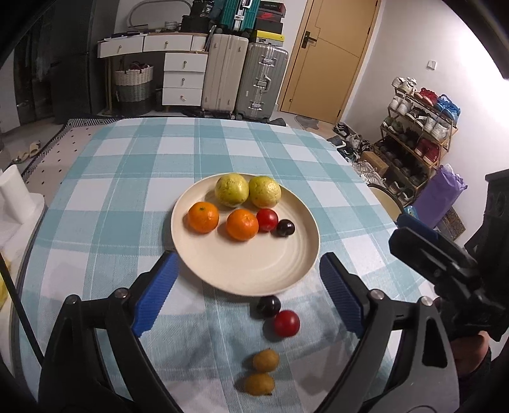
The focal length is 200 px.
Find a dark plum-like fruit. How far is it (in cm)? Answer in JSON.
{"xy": [285, 228], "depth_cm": 26.2}
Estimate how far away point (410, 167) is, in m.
1.269
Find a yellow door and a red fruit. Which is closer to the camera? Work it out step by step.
Yellow door: at (330, 57), depth ≈ 173.4 cm
Red fruit: at (267, 219), depth ≈ 25.9 cm
Compare the depths: 25.9 < 173.4
Closer to the camera: red fruit
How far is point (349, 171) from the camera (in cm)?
48.3
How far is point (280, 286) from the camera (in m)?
0.205
